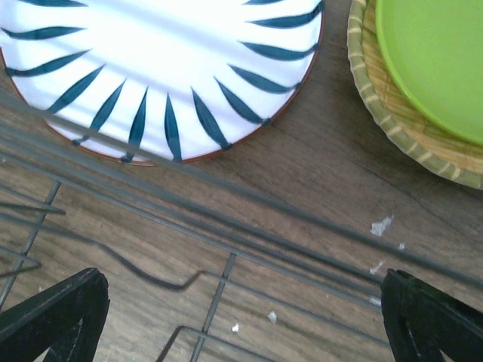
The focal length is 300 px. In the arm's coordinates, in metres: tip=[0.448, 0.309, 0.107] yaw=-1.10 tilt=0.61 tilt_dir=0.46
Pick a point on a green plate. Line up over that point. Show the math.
Green plate: pixel (430, 39)
Where the gripper would land: (243, 262)
Gap right in the image ≈ 0.115 m
Gap up in the image ≈ 0.136 m
Image right, in the arm's axes = (cos(yaw), sin(yaw)) = (cos(-1.10), sin(-1.10)) = (0.454, -0.891)
Image up, in the arm's axes = (-sin(yaw), cos(yaw)) = (0.891, 0.454)
Move = gap right × image right + gap up × image up = 0.115 × (0.454, -0.891) + 0.136 × (0.891, 0.454) = (0.173, -0.041) m
New position = tip + move = (0.448, 0.309) + (0.173, -0.041) = (0.621, 0.268) m
Distance to move = √(0.173² + (-0.041)²) = 0.178 m
Lined up before moving (within 0.02 m)? 0.178 ≥ 0.02, so no
